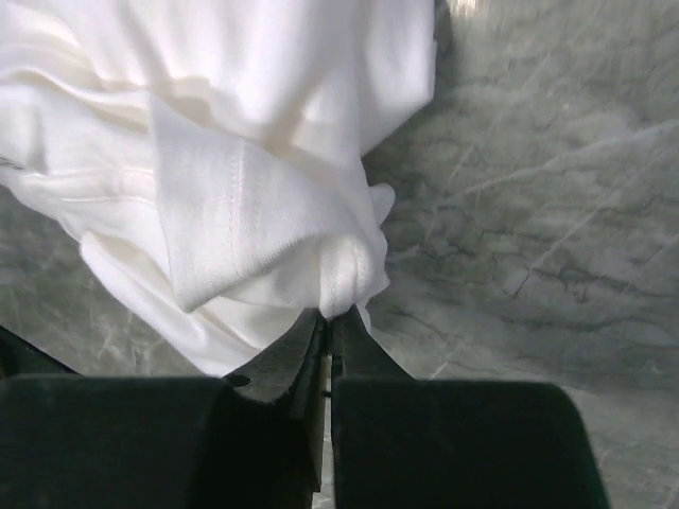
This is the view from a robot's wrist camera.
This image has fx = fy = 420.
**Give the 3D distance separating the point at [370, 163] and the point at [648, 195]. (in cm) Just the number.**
8.8

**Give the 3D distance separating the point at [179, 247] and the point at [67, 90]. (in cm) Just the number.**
7.6

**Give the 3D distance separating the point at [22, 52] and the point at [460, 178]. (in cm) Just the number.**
16.9

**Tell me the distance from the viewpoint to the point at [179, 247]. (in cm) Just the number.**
12.2

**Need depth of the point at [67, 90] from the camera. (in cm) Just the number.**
14.3

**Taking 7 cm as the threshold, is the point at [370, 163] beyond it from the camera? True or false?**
True.

